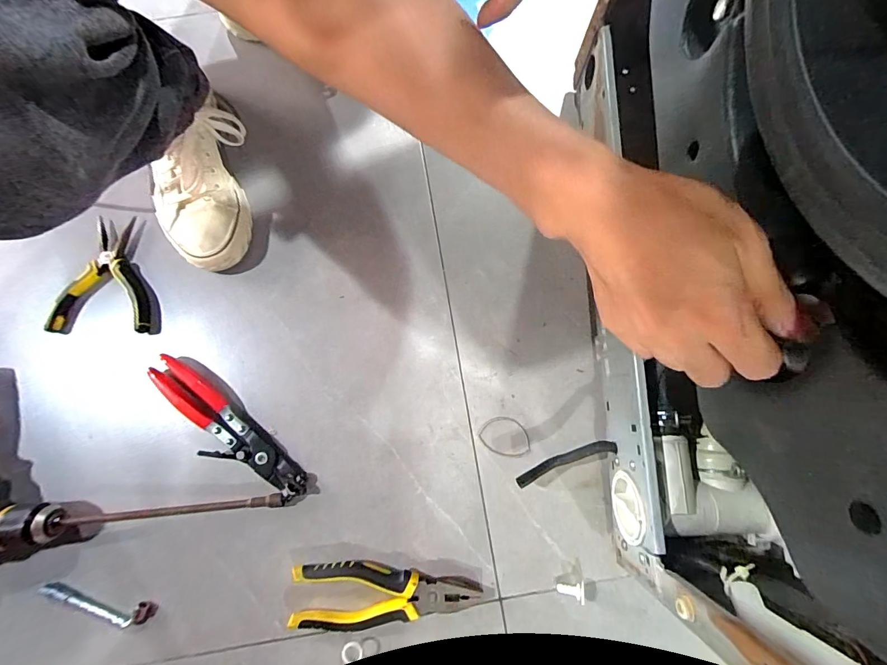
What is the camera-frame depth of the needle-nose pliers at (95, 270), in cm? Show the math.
Opposite edges: (135, 217), (136, 332)
Physical span parallel to the image plane: about 13.4 cm
Span in pixels = sqrt((136 - 135)^2 + (332 - 217)^2) = 115 px
Focal length: about 390 px
Depth = focal length * physical span / span in pixels = 390 * 13.4 / 115 = 45.4 cm
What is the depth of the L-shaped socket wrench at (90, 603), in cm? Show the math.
Opposite edges: (39, 590), (155, 614)
Physical span parallel to the image plane: about 11.2 cm
Span in pixels = sqrt((155 - 39)^2 + (614 - 590)^2) = 118 px
Depth = focal length * physical span / span in pixels = 390 * 11.2 / 118 = 37.0 cm
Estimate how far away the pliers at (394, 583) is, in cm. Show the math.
Opposite edges: (294, 580), (478, 582)
Physical span parallel to the image plane: about 18.0 cm
Span in pixels = sqrt((478 - 294)^2 + (582 - 580)^2) = 184 px
Depth = focal length * physical span / span in pixels = 390 * 18.0 / 184 = 38.2 cm
